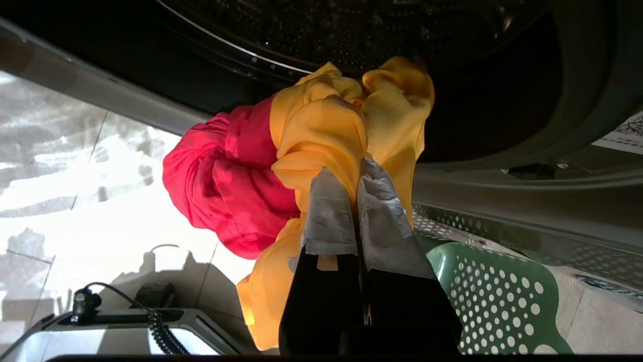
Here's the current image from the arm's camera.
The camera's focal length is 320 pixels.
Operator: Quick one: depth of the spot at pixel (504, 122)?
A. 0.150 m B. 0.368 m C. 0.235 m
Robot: C.
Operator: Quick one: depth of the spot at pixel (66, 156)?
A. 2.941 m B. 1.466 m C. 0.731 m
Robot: C.
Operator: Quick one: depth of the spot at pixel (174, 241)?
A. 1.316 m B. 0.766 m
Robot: B.
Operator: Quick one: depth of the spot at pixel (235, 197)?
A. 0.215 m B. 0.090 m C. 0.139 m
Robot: A.
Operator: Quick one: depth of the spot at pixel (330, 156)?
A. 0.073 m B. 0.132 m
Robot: B.
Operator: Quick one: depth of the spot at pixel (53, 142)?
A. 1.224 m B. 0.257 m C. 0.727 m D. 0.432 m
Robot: C.
